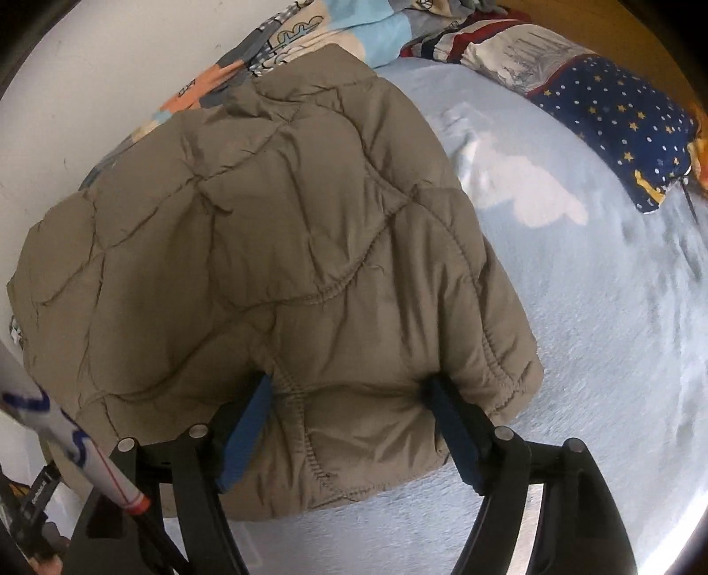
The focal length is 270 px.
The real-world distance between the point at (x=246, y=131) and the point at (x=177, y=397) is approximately 14.3 cm.
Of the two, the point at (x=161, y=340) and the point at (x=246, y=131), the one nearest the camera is the point at (x=161, y=340).
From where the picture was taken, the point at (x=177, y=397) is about 9.8 cm away.
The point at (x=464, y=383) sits 9.5 cm from the camera.
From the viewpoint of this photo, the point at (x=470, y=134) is 22.3 cm away.
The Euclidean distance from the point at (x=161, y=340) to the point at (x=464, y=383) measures 13.0 cm.
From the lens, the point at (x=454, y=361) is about 9.6 cm away.
